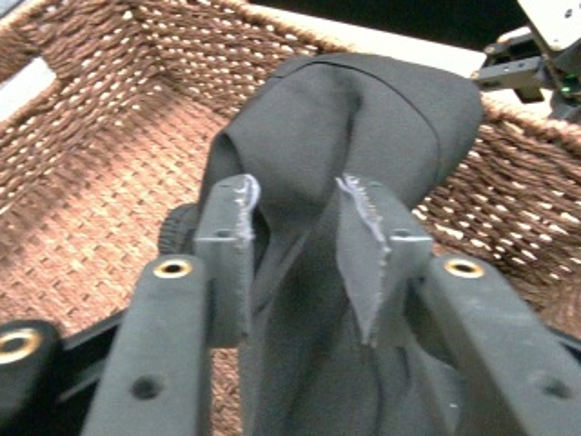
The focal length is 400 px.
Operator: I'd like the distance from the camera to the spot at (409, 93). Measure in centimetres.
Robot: 15.3 centimetres
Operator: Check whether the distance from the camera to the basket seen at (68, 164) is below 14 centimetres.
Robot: no
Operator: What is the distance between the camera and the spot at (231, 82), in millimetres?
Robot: 319 millimetres
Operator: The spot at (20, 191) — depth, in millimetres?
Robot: 312 millimetres
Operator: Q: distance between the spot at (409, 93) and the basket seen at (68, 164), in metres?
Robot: 0.301 metres
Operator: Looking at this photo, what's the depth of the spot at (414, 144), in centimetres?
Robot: 14.3 centimetres
